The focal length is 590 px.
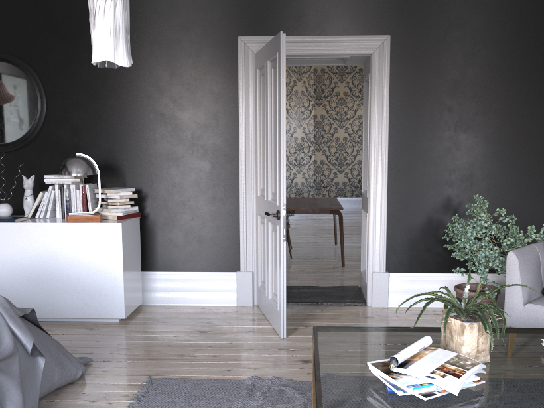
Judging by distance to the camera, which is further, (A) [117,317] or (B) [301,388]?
(A) [117,317]

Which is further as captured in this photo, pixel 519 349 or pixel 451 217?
pixel 451 217

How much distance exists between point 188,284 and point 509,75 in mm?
3580

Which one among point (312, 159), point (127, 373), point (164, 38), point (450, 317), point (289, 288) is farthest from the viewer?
point (312, 159)

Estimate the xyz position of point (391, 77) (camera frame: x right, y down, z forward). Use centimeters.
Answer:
(110, -116, 543)

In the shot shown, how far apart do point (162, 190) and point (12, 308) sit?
2248 mm

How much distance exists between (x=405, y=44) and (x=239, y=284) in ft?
8.90

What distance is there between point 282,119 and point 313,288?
2357 mm

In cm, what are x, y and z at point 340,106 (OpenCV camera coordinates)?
(168, -237, 1440)

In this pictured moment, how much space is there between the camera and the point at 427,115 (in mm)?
5445

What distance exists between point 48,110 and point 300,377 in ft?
11.7

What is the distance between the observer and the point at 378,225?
555cm

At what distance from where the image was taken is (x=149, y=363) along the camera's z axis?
4.15 metres

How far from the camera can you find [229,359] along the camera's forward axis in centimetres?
420

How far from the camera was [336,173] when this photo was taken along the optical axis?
1455 cm

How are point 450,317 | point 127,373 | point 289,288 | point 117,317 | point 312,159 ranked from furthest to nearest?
point 312,159, point 289,288, point 117,317, point 127,373, point 450,317

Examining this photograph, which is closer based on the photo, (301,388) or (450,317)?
(450,317)

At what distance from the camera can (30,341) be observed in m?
3.39

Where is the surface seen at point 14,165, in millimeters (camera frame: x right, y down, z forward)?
(-2464, -367, 5703)

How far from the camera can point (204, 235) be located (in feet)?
18.6

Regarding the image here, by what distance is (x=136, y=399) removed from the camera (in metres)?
3.53

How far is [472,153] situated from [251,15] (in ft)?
7.89

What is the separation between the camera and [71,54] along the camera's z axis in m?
5.58
